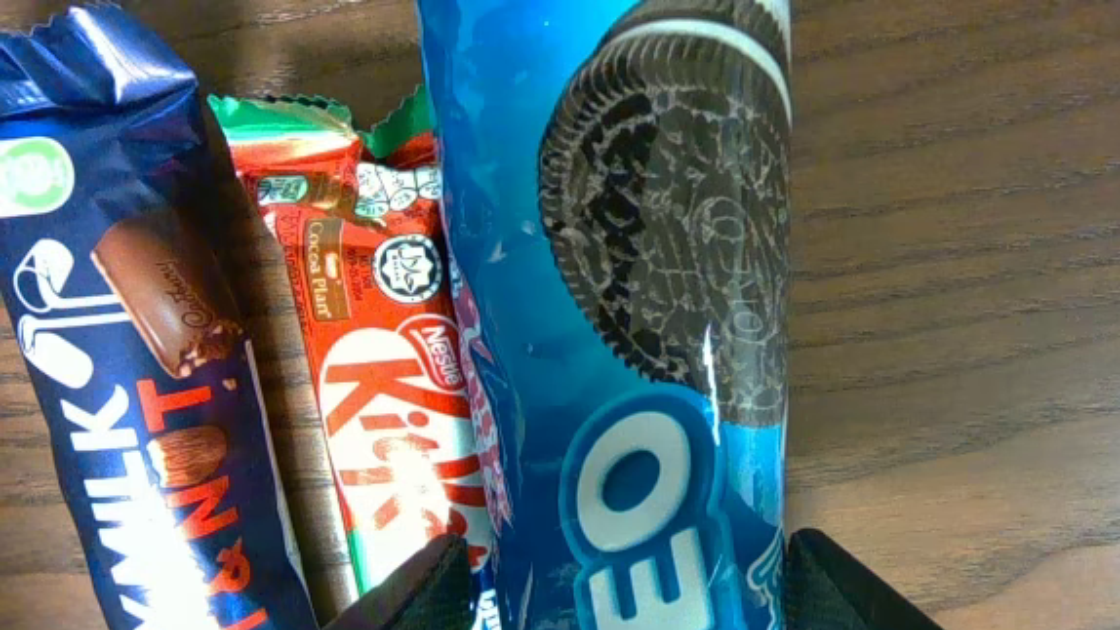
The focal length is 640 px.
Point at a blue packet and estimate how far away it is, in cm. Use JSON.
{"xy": [613, 108], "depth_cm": 6.3}
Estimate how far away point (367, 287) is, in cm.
9.0
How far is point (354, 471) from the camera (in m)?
0.09
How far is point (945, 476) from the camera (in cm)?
11.2
